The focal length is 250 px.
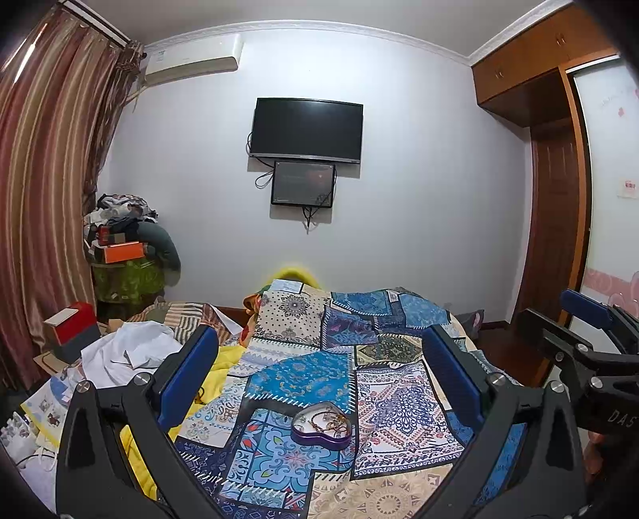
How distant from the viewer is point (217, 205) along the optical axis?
159.5cm

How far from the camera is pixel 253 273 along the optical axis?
1.71 m

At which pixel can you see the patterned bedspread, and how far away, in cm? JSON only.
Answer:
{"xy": [399, 399], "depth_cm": 39.2}

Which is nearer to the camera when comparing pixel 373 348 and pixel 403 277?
pixel 373 348

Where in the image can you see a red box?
[74,323]

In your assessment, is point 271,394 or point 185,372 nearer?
point 185,372

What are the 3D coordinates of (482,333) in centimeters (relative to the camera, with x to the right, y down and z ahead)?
(152.7, 71.5, 187.2)

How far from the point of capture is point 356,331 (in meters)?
0.88

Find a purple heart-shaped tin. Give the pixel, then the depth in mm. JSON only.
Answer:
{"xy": [321, 427], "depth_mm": 340}

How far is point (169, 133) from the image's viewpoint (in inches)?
57.50

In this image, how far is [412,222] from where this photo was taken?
66.53 inches

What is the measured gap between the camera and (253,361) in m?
0.65

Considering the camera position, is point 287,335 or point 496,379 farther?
point 287,335

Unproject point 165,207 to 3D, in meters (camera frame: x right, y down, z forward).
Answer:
(-1.170, -0.381, 1.563)

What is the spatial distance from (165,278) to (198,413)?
1.63m

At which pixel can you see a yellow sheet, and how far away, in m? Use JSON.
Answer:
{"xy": [224, 359], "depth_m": 0.630}

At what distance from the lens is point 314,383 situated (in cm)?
48.1

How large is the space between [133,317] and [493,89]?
9.433ft

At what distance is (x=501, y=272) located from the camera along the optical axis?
5.968 feet

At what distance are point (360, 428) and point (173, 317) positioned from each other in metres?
1.01

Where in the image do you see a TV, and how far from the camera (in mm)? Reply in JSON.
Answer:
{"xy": [306, 130], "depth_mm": 1467}

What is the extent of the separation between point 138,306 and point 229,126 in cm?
137.9
